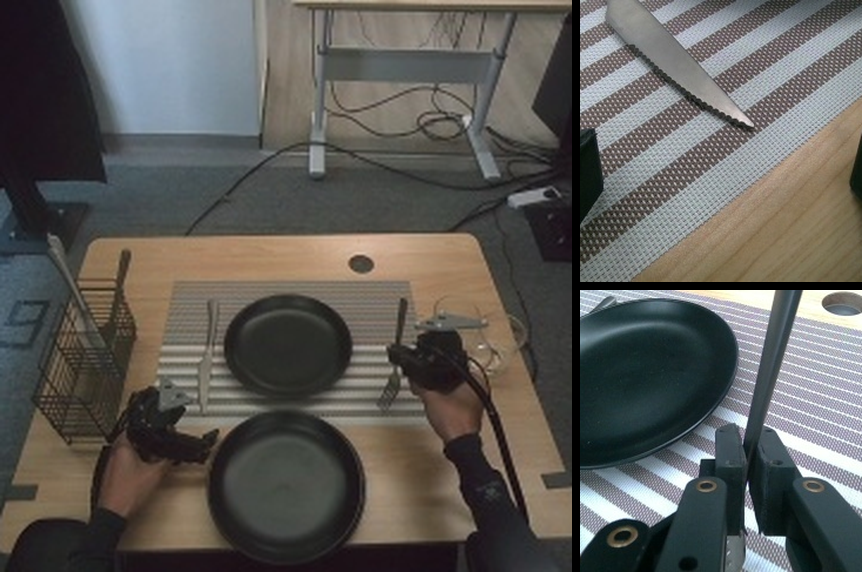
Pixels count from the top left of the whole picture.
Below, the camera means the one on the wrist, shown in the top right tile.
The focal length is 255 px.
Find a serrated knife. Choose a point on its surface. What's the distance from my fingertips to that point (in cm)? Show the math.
Where the fingertips would meet: pixel (733, 155), depth ≈ 11.2 cm
Serrated knife: pixel (679, 65), depth ≈ 11.8 cm
Forward = object depth - fingertip depth = 11.8 - 11.2 = 0.6 cm
Right of the fingertips ≈ -2.5 cm
Down from the fingertips ≈ -4.2 cm
Distance = sqrt(forward^2 + right^2 + down^2) = sqrt(0.6^2 + (-2.5)^2 + (-4.2)^2) = 4.9 cm
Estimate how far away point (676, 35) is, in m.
0.13
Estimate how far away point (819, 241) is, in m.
0.09
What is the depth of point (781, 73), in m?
0.12
